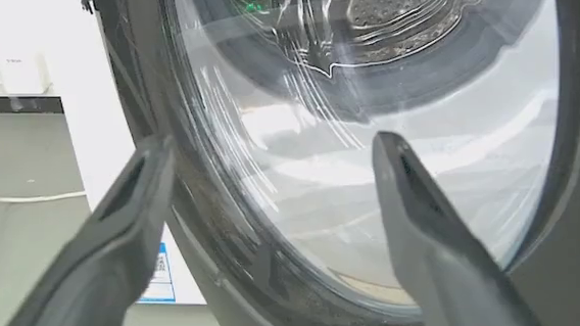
How much distance separates the camera from pixel 16,227? Give it in inches. Return JSON.
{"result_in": 32.9}
Which is nearest the camera out of pixel 184,285 and pixel 56,170? Return JSON.
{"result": "pixel 184,285"}
How far into the scene is pixel 46,109, counting from the camera? Give it in inches. Return JSON.
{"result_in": 45.1}
In this image, which is closer: pixel 5,176 or pixel 38,250? Return JSON.
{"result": "pixel 38,250"}
camera to pixel 20,246 distance pls
Give it in inches. Return JSON.
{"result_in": 31.5}
Not the pixel distance, the real one: how far is pixel 46,109 from pixel 16,227? Give it in inches. Return JSON.
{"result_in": 15.8}
